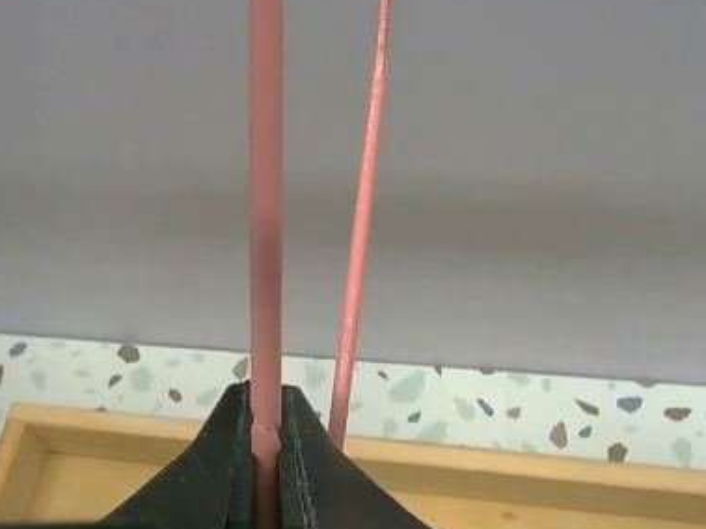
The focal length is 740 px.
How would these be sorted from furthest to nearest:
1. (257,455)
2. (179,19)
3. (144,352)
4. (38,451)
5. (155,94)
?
(144,352) > (38,451) > (155,94) > (179,19) > (257,455)

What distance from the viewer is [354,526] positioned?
0.08 meters

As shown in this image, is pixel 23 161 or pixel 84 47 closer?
pixel 84 47

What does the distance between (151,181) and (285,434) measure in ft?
1.14

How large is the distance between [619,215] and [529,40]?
0.427 ft

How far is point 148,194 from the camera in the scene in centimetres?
44.1

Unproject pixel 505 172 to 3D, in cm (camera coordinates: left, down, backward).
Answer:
(-8.0, -4.9, -40.7)

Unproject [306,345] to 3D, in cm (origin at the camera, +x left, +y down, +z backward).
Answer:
(3.7, 6.3, -56.2)

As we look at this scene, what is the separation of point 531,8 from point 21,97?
0.26 metres

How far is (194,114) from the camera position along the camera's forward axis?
38.9 cm

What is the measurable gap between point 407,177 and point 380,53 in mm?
86

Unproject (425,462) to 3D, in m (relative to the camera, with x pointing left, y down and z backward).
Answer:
(-0.046, 0.126, -0.466)

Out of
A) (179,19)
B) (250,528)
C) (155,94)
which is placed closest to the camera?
(250,528)

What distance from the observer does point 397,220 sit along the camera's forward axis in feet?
1.45

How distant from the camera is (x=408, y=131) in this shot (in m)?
0.39

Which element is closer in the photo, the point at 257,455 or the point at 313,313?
the point at 257,455

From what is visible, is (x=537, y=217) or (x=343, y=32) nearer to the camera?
(x=343, y=32)

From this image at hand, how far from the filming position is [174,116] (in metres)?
0.39

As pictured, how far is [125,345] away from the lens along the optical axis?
1.903 ft

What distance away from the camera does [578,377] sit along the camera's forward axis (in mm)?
564

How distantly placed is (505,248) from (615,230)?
0.06 m

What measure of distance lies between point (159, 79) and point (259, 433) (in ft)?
0.99

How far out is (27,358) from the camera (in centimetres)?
57.2
